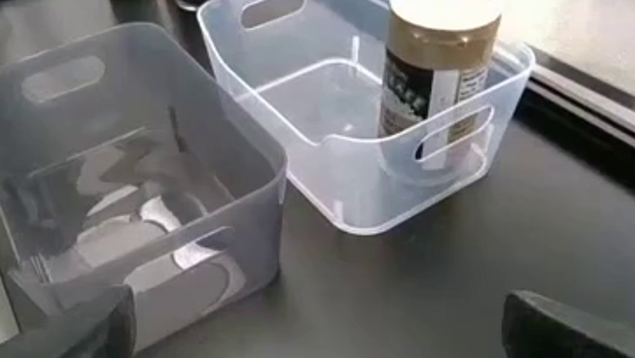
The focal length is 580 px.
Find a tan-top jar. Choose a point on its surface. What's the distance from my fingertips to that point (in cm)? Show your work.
Where the fingertips would meet: pixel (328, 315), depth ≈ 10.9 cm
Tan-top jar: pixel (439, 57), depth ≈ 30.0 cm
Ahead = object depth - fingertip depth = 30.0 - 10.9 = 19.1 cm
Right of the fingertips ≈ 7.7 cm
Down from the fingertips ≈ -10.3 cm
Straight-line distance = sqrt(ahead^2 + right^2 + down^2) = sqrt(19.1^2 + 7.7^2 + (-10.3)^2) = 23.0 cm
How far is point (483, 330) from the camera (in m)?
0.304
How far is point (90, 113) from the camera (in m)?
0.410
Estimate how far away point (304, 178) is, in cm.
35.9
